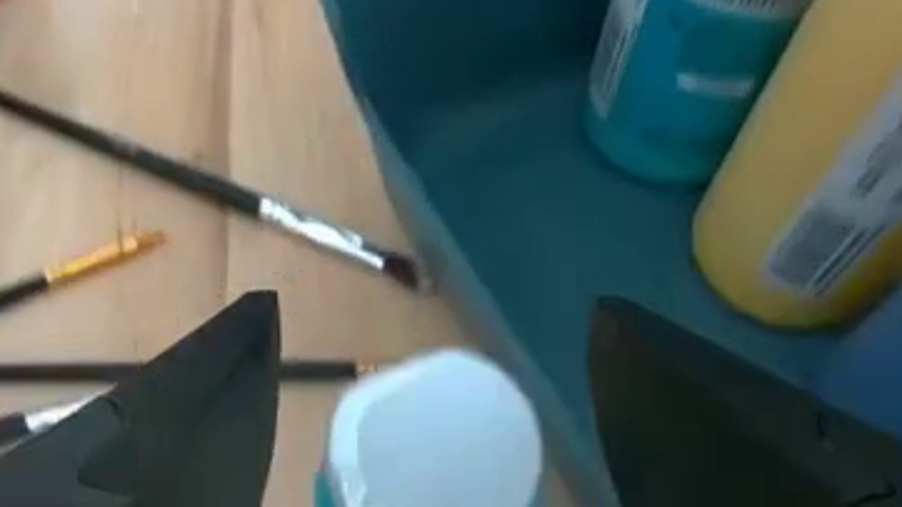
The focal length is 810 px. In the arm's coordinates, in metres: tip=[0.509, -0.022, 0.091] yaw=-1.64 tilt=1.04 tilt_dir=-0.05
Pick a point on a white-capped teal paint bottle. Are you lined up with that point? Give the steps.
White-capped teal paint bottle: at (428, 480)
Spot straight below the gripper: (448, 383)
Error right in the image ≈ -0.003 m
Error up in the image ≈ -0.014 m
Image right, in the arm's axes = (cos(yaw), sin(yaw)) = (cos(-1.64), sin(-1.64)) = (-0.069, -0.998)
Image up, in the arm's axes = (-sin(yaw), cos(yaw)) = (0.998, -0.069)
Move = error right × image right + error up × image up = -0.003 × (-0.069, -0.998) + (-0.014) × (0.998, -0.069) = (-0.014, 0.004) m
Goal = tip + move = (0.509, -0.022) + (-0.014, 0.004) = (0.495, -0.018) m
Distance to move = √((-0.014)² + 0.004²) = 0.015 m
Lined up (within 0.02 m)? 0.015 < 0.02, so yes
